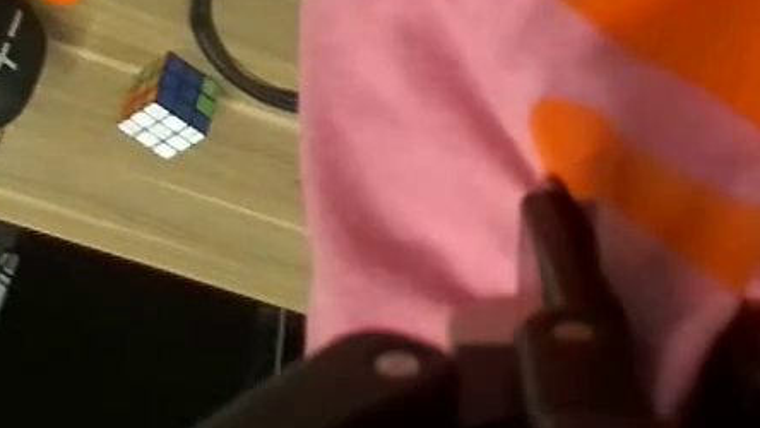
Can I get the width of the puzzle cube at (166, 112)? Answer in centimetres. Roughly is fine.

8

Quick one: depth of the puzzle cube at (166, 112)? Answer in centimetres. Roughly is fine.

108

